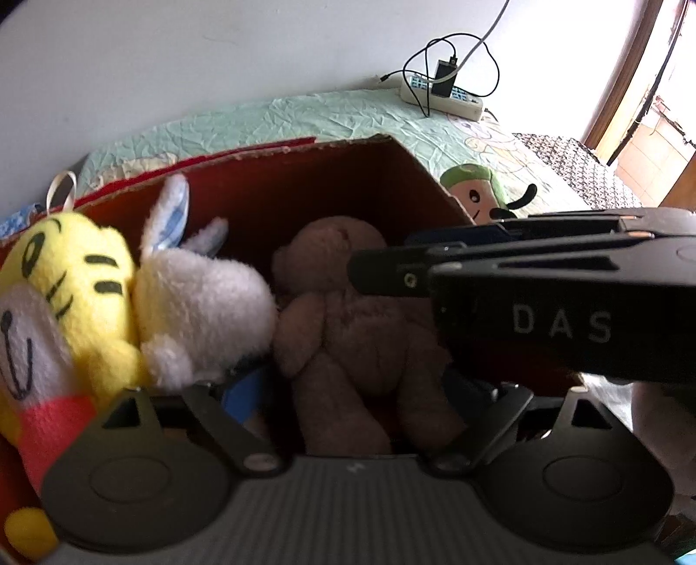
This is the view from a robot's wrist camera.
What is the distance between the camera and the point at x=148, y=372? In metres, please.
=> 0.094 m
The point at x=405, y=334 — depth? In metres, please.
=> 0.159 m
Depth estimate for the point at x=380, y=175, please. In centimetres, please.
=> 20.8 cm
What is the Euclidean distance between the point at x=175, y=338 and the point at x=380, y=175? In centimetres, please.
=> 16.2 cm
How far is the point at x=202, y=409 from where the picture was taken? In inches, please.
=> 3.1 in
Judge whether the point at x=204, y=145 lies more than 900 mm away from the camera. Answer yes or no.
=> No
